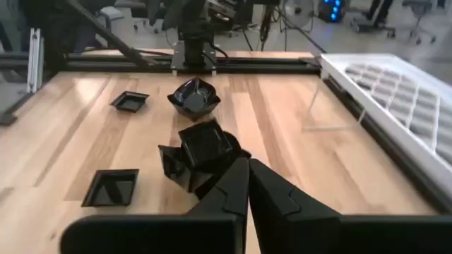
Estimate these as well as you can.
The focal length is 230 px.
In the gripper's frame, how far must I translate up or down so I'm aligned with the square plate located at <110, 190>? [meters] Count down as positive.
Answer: 0.143
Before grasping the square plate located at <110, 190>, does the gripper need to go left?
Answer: yes
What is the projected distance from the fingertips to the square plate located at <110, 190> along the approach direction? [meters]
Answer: 0.176
